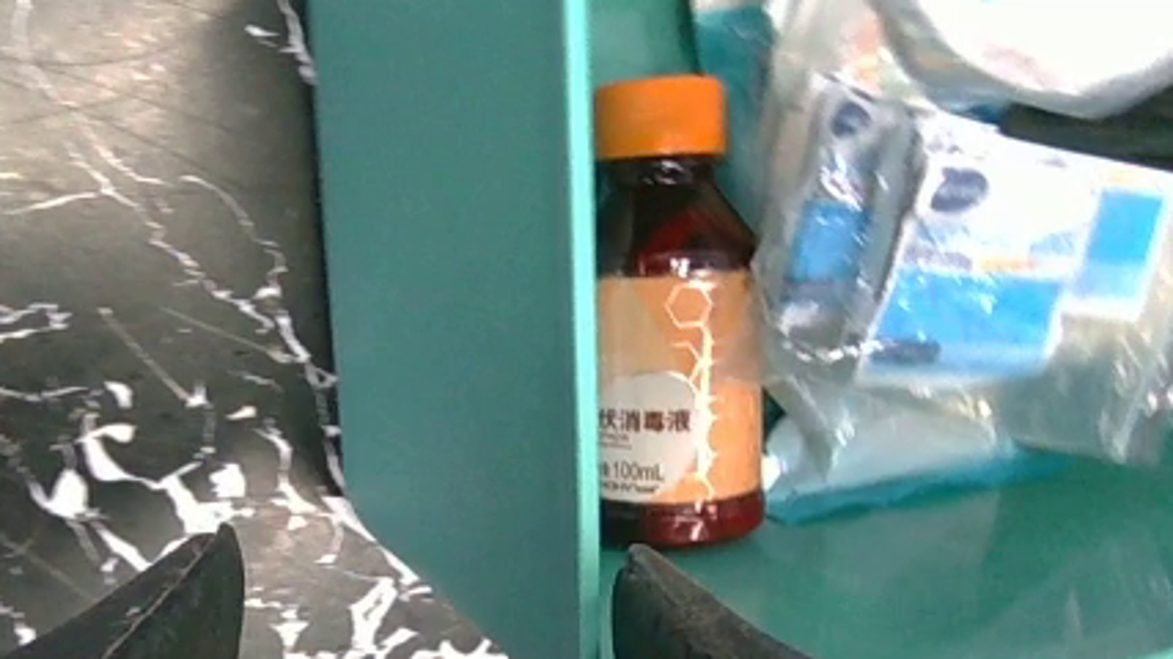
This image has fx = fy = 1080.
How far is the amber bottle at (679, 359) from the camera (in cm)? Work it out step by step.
True size ≈ 8.9 cm
Edge pixels: (678, 78), (681, 544)
Apparent size = sqrt((681 - 678)^2 + (544 - 78)^2) = 466 px
Distance = focal length * true size / apparent size = 1080 * 8.9 / 466 = 20.6 cm
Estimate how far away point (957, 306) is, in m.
0.215
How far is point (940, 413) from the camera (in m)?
0.232
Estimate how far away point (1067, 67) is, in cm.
8.9
